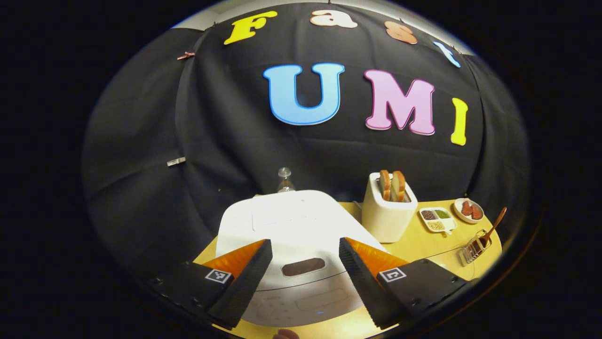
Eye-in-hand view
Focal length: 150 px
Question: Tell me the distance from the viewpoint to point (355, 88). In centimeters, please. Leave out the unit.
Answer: 46.4

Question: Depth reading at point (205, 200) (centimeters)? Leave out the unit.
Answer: 73.3

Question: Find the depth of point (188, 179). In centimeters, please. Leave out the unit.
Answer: 65.9

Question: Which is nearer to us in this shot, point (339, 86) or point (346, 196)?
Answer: point (339, 86)

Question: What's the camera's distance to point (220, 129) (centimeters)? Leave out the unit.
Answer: 59.8

